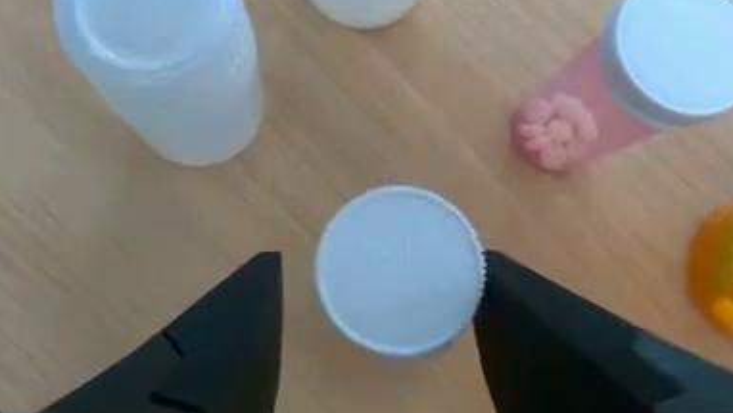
- Is the cap at (398, 260) wider than 4 centimetres in width? Answer yes or no.
- No
- If the robot picked up the cap at (398, 260), which horizontal direction would it need to carry it to reach the small white-capped bottle at (154, 29)?
- Left
- Toward the cap at (398, 260) in the image: is the small white-capped bottle at (154, 29) moved up or down?
- Down
